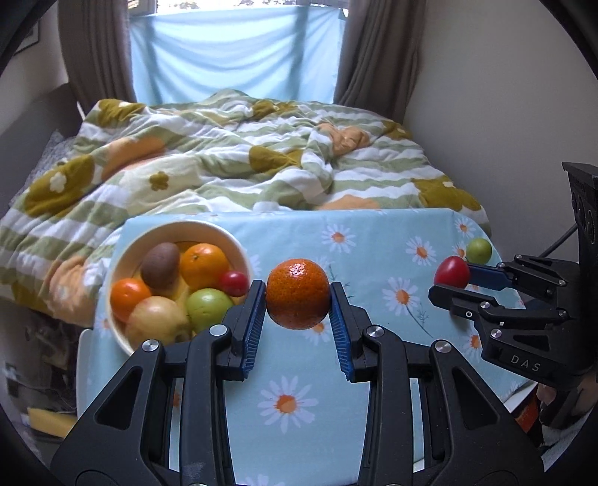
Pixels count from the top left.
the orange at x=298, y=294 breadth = 3.1 centimeters
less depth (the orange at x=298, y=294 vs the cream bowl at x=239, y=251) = the orange
